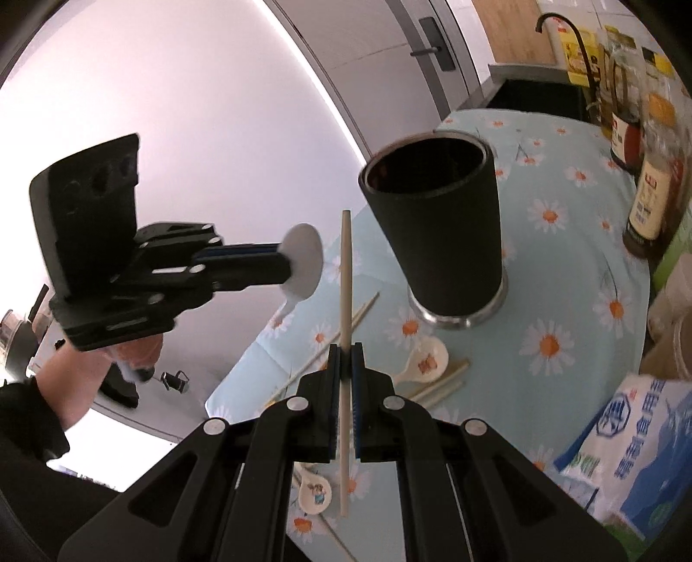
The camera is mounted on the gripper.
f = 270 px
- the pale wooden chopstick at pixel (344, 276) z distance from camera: 12.0 centimeters
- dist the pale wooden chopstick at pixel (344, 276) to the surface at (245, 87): 151.0 centimeters
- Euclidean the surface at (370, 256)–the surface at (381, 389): 30.2 centimeters
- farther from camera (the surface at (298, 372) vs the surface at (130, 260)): the surface at (298, 372)
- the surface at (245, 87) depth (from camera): 105.2 centimeters
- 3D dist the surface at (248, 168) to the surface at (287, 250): 138.0 centimeters
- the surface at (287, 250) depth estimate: 13.4 centimeters
